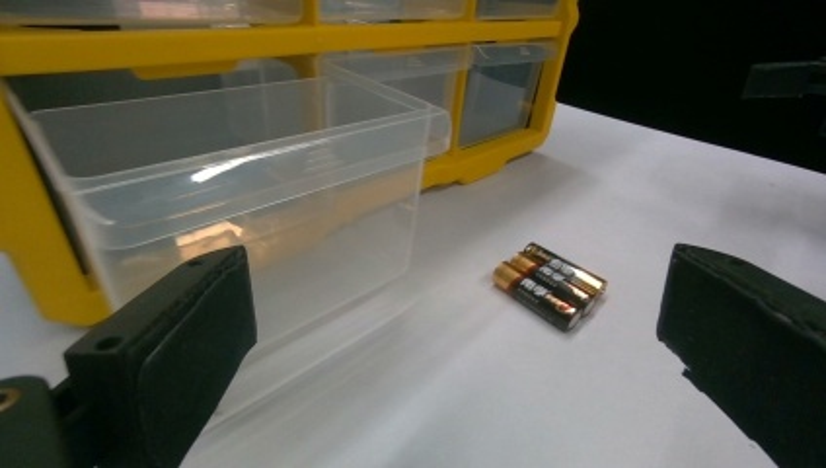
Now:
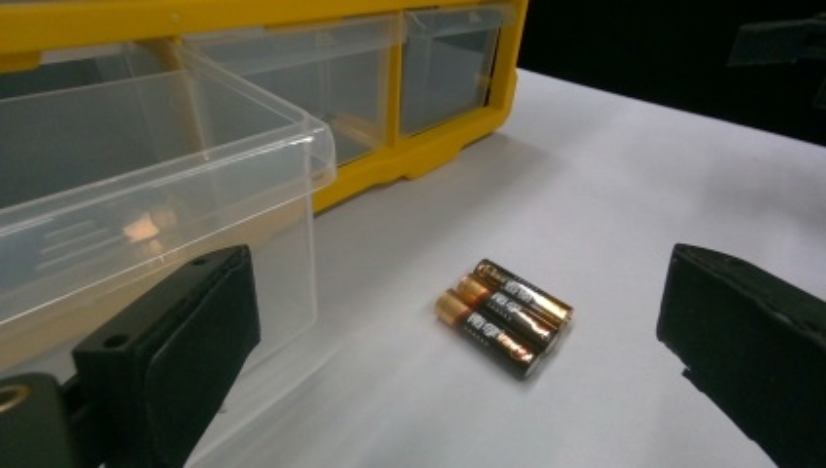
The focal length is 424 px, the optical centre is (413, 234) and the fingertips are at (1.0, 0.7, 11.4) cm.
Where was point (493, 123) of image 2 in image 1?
[533, 143]
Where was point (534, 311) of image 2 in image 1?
[575, 281]
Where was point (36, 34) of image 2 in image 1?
[235, 48]
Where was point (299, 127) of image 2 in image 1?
[422, 112]
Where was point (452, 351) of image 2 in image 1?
[508, 308]
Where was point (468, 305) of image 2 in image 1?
[520, 273]
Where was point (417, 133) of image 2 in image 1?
[468, 147]
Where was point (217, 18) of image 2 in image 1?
[344, 41]
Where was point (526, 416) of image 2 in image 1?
[570, 357]
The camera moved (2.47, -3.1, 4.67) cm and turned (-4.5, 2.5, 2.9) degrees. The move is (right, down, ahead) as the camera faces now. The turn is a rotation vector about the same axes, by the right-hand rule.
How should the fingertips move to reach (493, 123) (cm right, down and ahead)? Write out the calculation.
Match in image 1: (533, 143)
Lens distortion: small
With the camera's turn undone = (533, 143) rotated by (4.5, -2.5, -2.9) degrees = (510, 103)
Shift in y = 103 − 123 = -20 px
Pixels from centre = 103 − 234 = -131 px
Depth = (focal length × move down − pixels from centre × move ahead) ÷ shift = (424 × (-3.1) − (-131) × 4.67) ÷ (-20) = (-1314.4 − (-611.77)) ÷ (-20) = -702.63 ÷ (-20) = 35.1 cm
Right of the camera = (x − centre x) × depth ÷ focal length = (493 − 413) × 35.1 ÷ 424 = 6.6 cm
Down from the camera = (y − centre y) × depth ÷ focal length = (123 − 234) × 35.1 ÷ 424 = -9.2 cm
Offset = (right, down, depth) − fingertips = (6.6, -9.2, 35.1) − (1.0, 0.7, 11.4) = (5.6, -9.9, 23.7) cm
If I closed now, would that point be between the fingertips? no
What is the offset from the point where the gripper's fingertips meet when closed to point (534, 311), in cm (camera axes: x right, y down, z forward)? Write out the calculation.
Match in image 1: (575, 281)
Lens distortion: small
With the camera's turn undone = (575, 281) rotated by (4.5, -2.5, -2.9) degrees = (555, 239)
Shift in y = 239 − 311 = -72 px
Pixels from centre = 239 − 234 = 5 px
Depth = (focal length × move down − pixels from centre × move ahead) ÷ shift = (424 × (-3.1) − 5 × 4.67) ÷ (-72) = (-1314.4 − 23.35) ÷ (-72) = -1337.75 ÷ (-72) = 18.6 cm
Right of the camera = (x − centre x) × depth ÷ focal length = (534 − 413) × 18.6 ÷ 424 = 5.3 cm
Down from the camera = (y − centre y) × depth ÷ focal length = (311 − 234) × 18.6 ÷ 424 = 3.4 cm
Offset = (right, down, depth) − fingertips = (5.3, 3.4, 18.6) − (1.0, 0.7, 11.4) = (4.3, 2.7, 7.2) cm
If I closed now, would that point be between the fingertips? no
